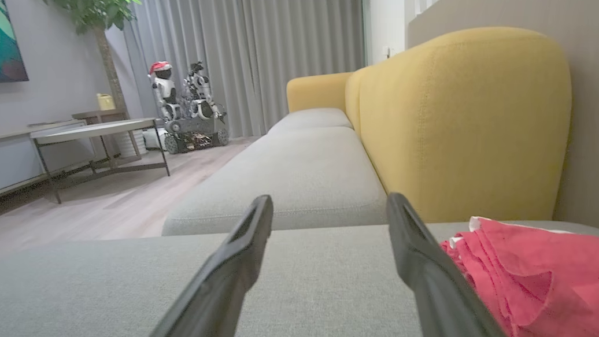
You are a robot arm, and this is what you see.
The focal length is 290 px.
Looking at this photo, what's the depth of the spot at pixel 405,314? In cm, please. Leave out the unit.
26.0

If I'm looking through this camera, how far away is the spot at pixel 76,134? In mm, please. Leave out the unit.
1951

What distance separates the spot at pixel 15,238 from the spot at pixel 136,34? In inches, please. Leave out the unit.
119.7

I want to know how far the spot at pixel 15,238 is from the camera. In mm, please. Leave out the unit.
1561

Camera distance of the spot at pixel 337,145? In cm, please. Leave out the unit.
110.5

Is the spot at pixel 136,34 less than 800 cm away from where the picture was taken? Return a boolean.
True

